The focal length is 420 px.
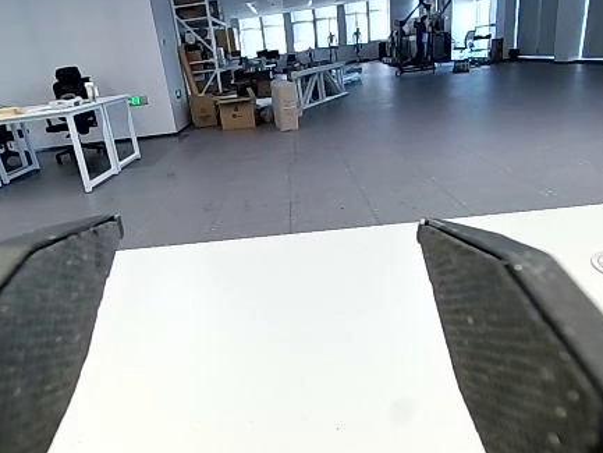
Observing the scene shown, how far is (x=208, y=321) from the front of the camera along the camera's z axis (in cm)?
36.4

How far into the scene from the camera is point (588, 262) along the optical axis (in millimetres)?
391

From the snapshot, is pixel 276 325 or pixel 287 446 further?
pixel 276 325

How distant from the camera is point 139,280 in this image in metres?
0.440

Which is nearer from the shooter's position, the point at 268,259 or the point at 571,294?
the point at 571,294

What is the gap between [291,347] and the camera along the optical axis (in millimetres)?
324

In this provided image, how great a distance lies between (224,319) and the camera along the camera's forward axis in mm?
364

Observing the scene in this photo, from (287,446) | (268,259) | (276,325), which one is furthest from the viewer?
(268,259)

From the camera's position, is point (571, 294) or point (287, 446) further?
point (287, 446)

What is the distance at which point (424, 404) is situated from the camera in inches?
10.44

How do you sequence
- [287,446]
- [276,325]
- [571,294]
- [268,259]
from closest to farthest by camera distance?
[571,294], [287,446], [276,325], [268,259]

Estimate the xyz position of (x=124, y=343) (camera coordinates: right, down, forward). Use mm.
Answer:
(-146, 96, 345)

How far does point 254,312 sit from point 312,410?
0.390 ft

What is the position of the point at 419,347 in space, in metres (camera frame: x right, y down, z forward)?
(0.084, 0.087, 0.312)

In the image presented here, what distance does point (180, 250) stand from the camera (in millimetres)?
496

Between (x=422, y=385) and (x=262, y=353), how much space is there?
114 millimetres

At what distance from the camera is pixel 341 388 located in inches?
11.12

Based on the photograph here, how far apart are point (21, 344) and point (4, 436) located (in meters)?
0.012

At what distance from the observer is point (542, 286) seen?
0.064m

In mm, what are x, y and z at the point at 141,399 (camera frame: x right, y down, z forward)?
(-110, 118, 288)

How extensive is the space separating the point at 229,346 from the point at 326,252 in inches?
6.42

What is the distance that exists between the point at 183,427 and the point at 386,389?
0.426ft

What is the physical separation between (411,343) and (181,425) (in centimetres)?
16.7
